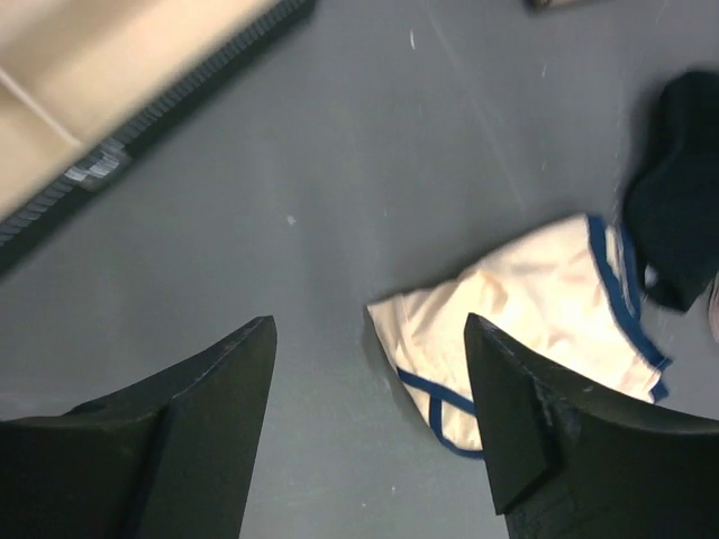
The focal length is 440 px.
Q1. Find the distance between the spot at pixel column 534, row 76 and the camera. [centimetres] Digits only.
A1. 34.3

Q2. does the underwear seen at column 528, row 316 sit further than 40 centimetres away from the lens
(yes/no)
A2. No.

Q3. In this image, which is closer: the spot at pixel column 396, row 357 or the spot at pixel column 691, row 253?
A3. spot at pixel column 396, row 357

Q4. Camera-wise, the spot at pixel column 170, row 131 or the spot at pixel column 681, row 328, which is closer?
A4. spot at pixel column 170, row 131

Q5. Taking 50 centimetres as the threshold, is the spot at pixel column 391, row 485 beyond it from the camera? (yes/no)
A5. No.

